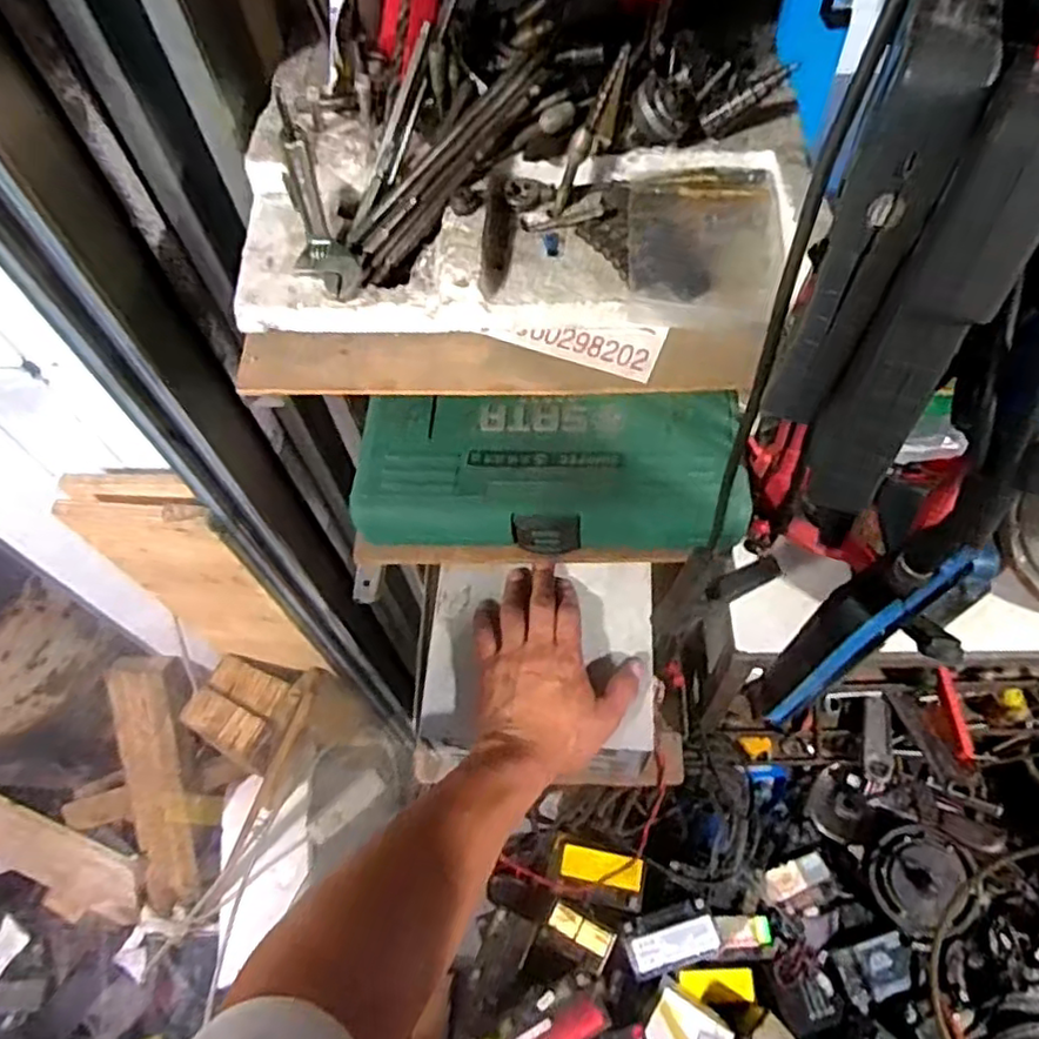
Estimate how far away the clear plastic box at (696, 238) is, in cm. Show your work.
Endpoints: (628, 246), (785, 247)
Physical span ~ 7.5 cm
Apparent span = sqrt((785 - 628)**2 + (247 - 246)**2) = 157 px
Focal length ~ 740 px
Depth = focal length * physical span / apparent span = 740 * 7.5 / 157 = 35.4 cm
